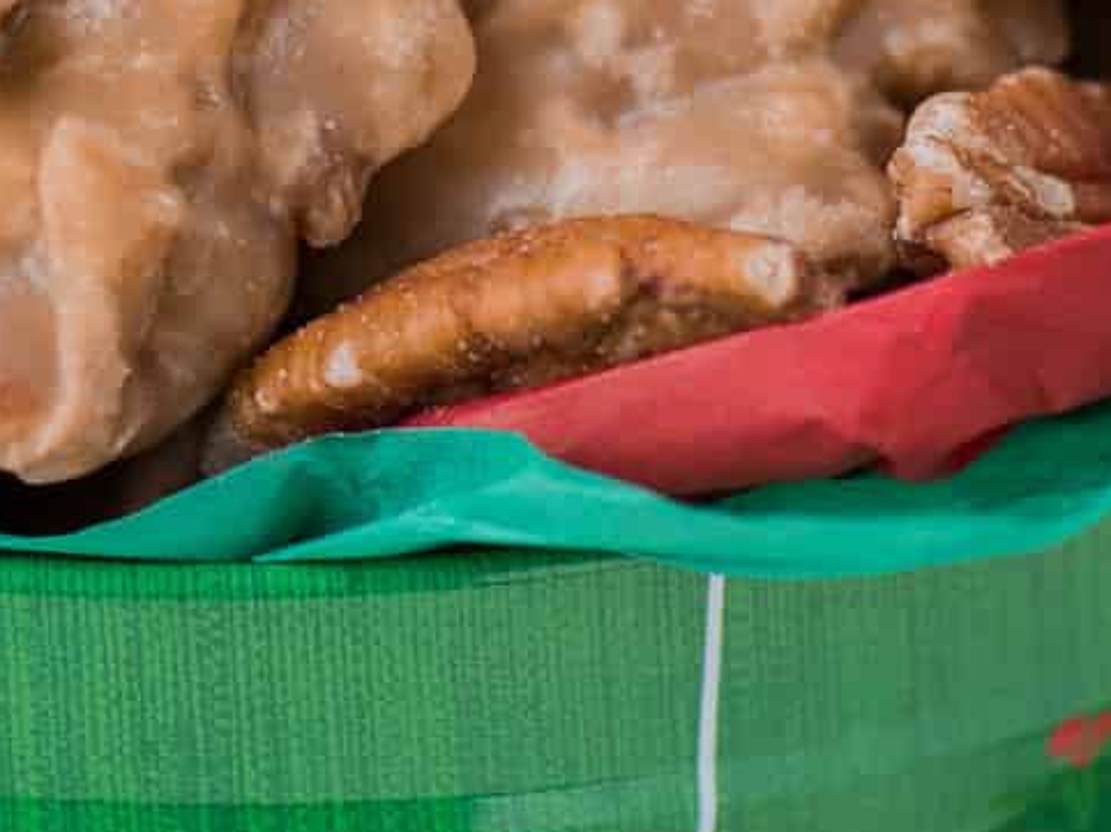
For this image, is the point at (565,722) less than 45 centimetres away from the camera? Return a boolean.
true
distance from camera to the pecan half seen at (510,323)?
33.3 centimetres
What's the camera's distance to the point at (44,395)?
32.8 centimetres
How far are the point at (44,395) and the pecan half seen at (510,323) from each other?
2.3 centimetres
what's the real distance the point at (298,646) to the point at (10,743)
1.5 centimetres
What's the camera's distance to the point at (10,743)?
33.9 centimetres
